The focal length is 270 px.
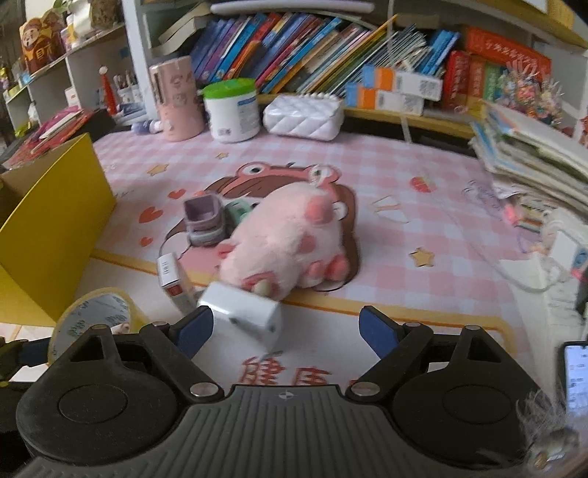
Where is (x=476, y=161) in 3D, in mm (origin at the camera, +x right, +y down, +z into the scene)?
(342, -148, 387)

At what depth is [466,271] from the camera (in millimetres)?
229

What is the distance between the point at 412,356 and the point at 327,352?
0.424 ft

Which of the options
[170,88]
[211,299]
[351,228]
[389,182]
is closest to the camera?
[211,299]

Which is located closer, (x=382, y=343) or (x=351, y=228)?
(x=382, y=343)

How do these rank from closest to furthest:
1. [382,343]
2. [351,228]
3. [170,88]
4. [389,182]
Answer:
[382,343], [351,228], [389,182], [170,88]

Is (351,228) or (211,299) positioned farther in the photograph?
(351,228)

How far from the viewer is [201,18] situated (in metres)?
0.420

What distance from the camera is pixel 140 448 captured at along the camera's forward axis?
0.035 m

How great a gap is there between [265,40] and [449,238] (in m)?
0.502

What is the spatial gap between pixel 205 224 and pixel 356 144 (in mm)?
293

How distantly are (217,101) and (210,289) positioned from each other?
1.117 ft

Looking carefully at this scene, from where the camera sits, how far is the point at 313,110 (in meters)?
0.395

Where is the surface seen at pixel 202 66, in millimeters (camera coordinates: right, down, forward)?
(-190, -411, 517)

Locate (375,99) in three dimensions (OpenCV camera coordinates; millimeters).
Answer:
(163, -261, 427)

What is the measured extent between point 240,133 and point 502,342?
0.462m

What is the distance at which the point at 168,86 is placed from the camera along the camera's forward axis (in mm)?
402

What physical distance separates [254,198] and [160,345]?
26.7cm

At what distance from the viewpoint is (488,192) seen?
321 millimetres

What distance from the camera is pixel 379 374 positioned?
2.47 inches

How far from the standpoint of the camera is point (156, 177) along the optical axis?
389 mm

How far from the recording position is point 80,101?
0.636 metres

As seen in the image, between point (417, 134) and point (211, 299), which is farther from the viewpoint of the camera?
point (417, 134)
